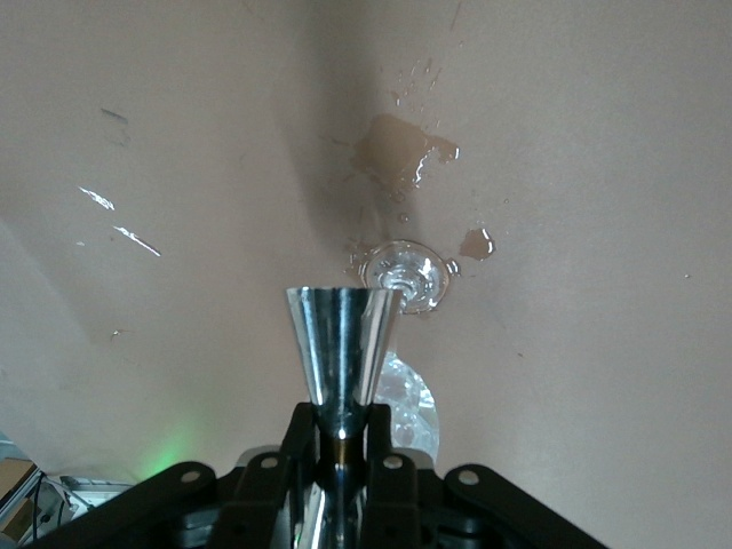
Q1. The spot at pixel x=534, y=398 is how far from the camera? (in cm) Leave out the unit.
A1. 40.3

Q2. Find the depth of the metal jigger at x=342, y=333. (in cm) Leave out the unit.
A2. 14.2

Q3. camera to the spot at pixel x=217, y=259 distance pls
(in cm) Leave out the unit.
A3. 38.1

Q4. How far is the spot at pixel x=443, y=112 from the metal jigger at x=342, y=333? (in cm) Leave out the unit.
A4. 18.2

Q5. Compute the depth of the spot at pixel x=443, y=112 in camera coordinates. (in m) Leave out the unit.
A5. 0.269

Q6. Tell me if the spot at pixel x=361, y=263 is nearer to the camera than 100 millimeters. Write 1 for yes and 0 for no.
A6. 0

